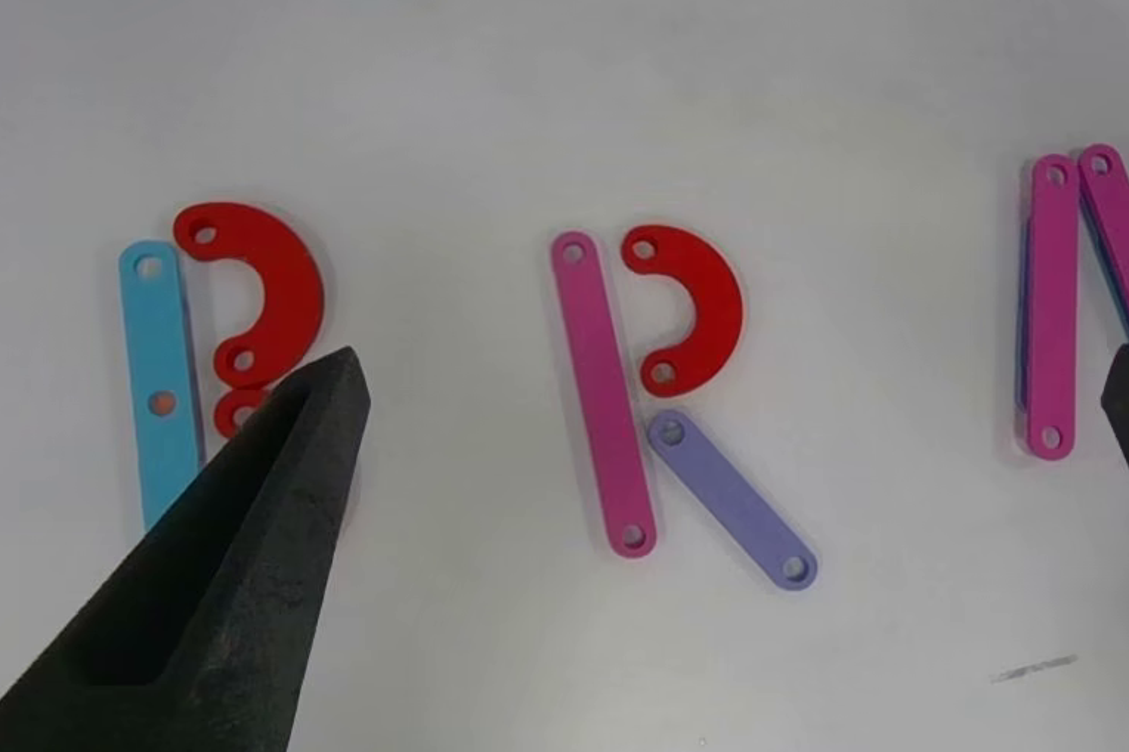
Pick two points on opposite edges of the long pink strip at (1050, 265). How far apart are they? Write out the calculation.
Actual size ≈ 13.0 cm
Endpoints: (1048, 458), (1052, 157)
Size in pixels = √((1052 - 1048)² + (458 - 157)²) = 301 px
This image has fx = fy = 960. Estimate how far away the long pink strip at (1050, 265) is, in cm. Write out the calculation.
Depth = focal length × actual size / size in pixels = 960 × 13.0 / 301 = 41.5 cm
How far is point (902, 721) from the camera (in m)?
0.37
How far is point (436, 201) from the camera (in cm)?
37.6
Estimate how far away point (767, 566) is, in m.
0.37
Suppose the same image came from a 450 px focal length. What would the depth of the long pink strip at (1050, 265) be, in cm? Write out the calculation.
Depth = focal length × actual size / size in pixels = 450 × 13.0 / 301 = 19.4 cm
